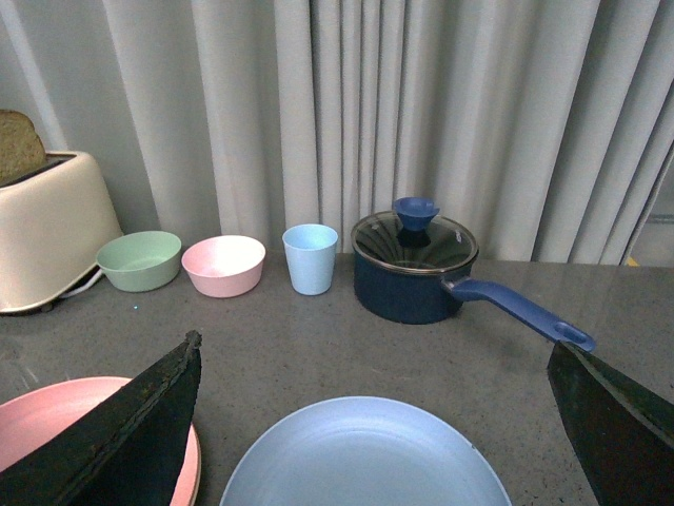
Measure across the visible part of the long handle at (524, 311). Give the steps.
True size ≈ 16.2 cm
Endpoints: (455, 281), (595, 343)
Apparent size = √((595 - 455)² + (343 - 281)²) = 153 px
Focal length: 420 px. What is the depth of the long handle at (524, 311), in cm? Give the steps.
Distance from the camera = focal length × true size / apparent size = 420 × 16.2 / 153 = 44.5 cm
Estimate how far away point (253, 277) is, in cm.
58.2
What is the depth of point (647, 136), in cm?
53.9
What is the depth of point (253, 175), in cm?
63.7
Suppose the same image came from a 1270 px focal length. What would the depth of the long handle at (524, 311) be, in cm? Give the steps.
Distance from the camera = focal length × true size / apparent size = 1270 × 16.2 / 153 = 134.5 cm
